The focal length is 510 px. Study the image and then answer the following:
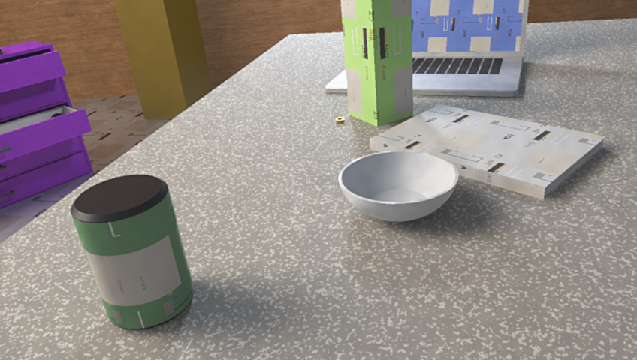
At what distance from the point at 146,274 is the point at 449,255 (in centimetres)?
26.4

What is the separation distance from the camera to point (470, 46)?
1043 mm

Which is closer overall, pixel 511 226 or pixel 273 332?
pixel 273 332

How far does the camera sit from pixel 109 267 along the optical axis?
1.280 feet

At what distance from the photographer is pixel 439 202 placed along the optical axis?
1.644ft

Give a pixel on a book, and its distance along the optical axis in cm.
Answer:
(495,148), 63.5 cm

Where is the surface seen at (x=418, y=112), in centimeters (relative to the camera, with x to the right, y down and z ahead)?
(15.9, -10.8, 81.7)

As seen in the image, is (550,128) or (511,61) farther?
(511,61)

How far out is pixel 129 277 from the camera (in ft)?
1.294

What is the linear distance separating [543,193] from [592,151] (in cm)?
13.0

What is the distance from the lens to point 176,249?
0.417m

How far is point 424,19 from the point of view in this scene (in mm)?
1072

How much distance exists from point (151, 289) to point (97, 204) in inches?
3.07

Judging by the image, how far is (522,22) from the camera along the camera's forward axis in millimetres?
1004

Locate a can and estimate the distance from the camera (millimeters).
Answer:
[134,250], 386 millimeters

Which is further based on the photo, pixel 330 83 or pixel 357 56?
pixel 330 83

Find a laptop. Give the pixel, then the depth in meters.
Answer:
[464,48], 1.047 meters

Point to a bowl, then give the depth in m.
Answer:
(398,184), 0.588 m

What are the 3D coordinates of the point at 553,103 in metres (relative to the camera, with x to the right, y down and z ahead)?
(0.362, -0.117, 0.793)

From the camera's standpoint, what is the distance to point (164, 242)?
1.320 ft

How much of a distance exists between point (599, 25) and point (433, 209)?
994 millimetres
